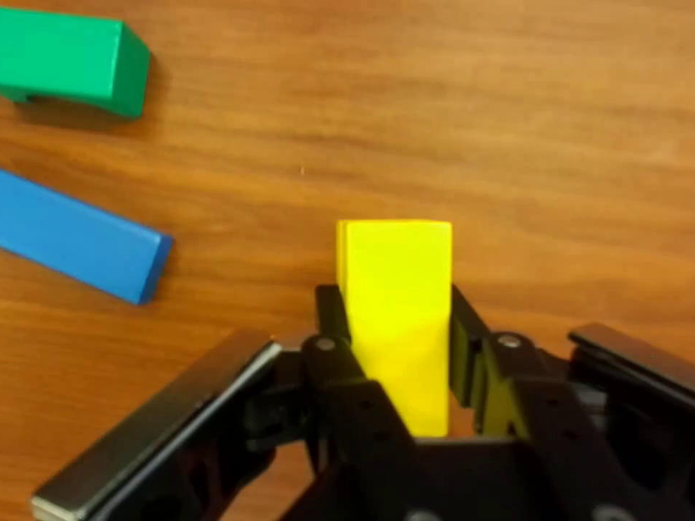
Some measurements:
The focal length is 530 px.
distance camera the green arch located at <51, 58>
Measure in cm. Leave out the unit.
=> 19.3
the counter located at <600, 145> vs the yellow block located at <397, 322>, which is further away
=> counter
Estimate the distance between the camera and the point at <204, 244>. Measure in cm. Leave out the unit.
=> 22.2
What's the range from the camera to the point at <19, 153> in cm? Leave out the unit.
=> 22.3
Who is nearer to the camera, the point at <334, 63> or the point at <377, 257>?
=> point at <377, 257>
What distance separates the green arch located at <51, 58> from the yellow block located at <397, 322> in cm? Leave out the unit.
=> 16.3
